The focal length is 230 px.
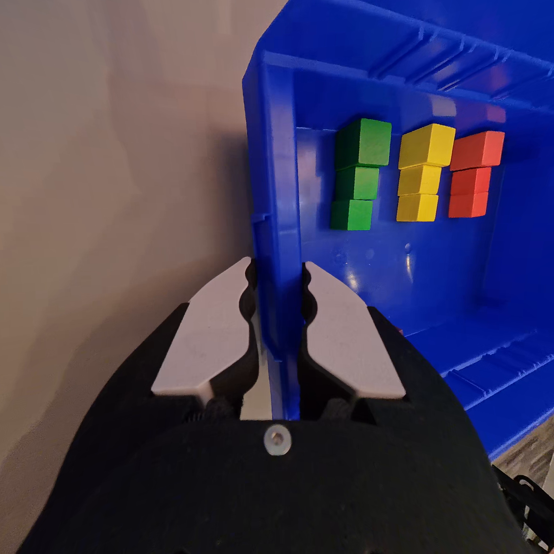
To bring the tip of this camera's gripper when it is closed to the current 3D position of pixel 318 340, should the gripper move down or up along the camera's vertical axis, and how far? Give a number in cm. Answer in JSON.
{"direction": "down", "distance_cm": 2.9}

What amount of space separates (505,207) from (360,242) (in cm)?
18.4

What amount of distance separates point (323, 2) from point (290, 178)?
5.3cm

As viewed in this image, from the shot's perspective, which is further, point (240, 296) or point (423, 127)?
point (423, 127)

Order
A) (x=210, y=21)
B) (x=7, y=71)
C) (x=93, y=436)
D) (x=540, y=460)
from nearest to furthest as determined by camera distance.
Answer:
(x=93, y=436)
(x=7, y=71)
(x=210, y=21)
(x=540, y=460)

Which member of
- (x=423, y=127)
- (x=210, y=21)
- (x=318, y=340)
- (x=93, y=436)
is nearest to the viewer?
(x=93, y=436)

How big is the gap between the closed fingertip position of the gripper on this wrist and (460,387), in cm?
16.8

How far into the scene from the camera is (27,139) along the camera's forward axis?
0.105 m

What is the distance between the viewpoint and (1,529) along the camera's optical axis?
0.442ft

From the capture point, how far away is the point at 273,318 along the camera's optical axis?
0.406ft

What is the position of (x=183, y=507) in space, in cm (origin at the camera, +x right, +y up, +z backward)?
(-1.6, -4.1, -4.1)

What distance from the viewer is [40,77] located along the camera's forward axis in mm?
103

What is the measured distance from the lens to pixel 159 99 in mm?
121

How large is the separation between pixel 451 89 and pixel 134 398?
0.202m

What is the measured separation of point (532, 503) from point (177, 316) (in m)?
2.766

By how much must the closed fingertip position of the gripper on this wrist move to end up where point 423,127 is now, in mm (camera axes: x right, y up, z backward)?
(102, 98, -19)

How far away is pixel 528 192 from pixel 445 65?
206mm

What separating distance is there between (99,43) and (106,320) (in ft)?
0.448

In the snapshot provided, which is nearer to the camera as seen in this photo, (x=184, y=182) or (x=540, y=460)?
(x=184, y=182)

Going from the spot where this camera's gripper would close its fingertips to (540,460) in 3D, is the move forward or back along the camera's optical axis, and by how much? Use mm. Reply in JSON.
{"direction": "forward", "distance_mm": 3207}

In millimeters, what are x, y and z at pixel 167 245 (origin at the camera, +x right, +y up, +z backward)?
(-65, 19, -138)

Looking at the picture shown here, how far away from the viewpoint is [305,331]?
3.21 inches

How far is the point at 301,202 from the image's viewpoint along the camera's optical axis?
0.161m

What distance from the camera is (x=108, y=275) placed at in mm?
129

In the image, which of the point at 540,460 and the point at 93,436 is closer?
the point at 93,436

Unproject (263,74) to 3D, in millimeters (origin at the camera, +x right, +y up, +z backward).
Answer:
(-5, 80, -91)

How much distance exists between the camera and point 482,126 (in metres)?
0.178
